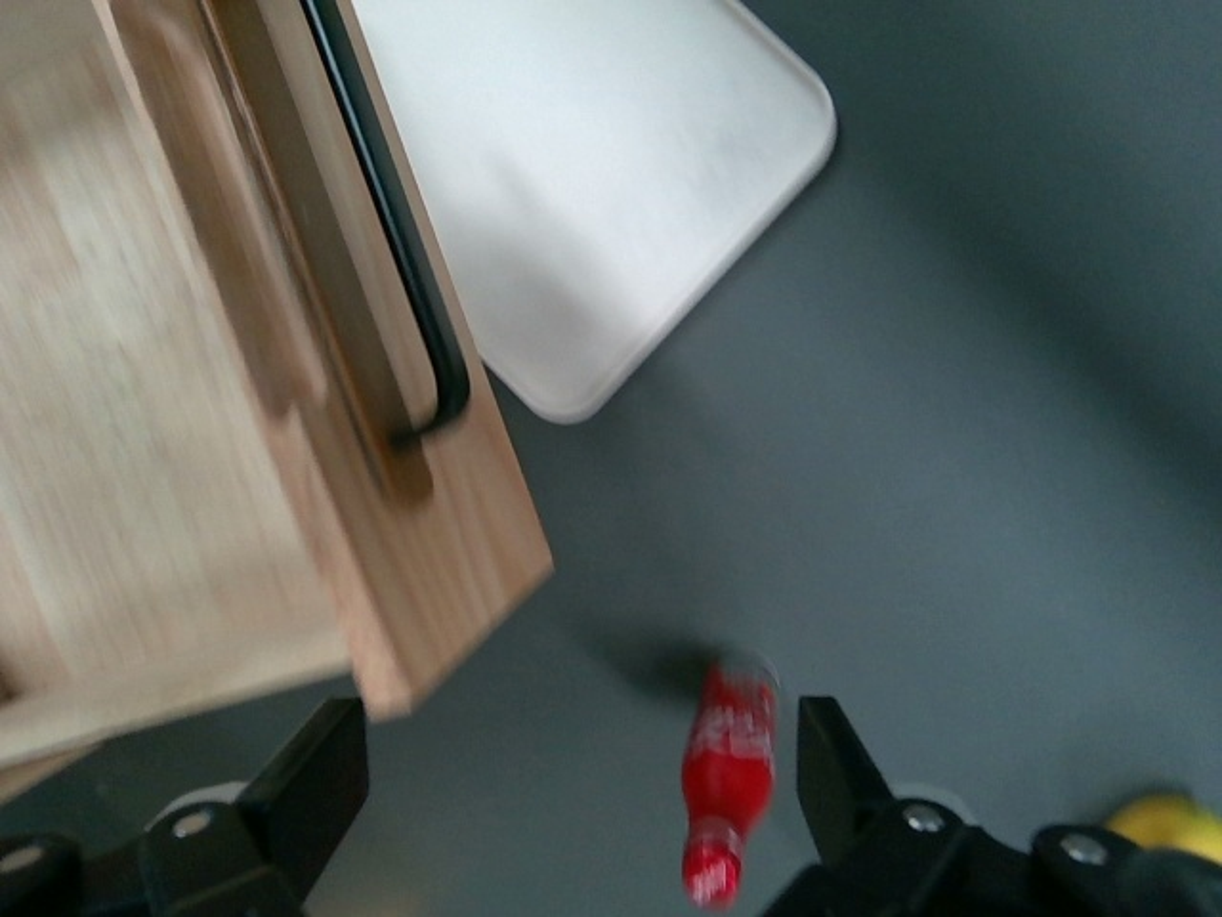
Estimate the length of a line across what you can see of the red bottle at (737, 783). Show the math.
Actual span ~ 4.9 cm
Opposite edges: (682, 782), (771, 785)
Span in the image = sqrt((771 - 682)**2 + (785 - 782)**2) = 89 px
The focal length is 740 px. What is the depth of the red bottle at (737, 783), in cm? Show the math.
Depth = focal length * actual span / span in the image = 740 * 4.9 / 89 = 40.7 cm
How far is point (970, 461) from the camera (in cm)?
45.8
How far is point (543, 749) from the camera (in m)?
0.57
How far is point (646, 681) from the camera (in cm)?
54.1
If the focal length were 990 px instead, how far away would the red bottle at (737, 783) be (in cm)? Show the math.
Depth = focal length * actual span / span in the image = 990 * 4.9 / 89 = 54.5 cm
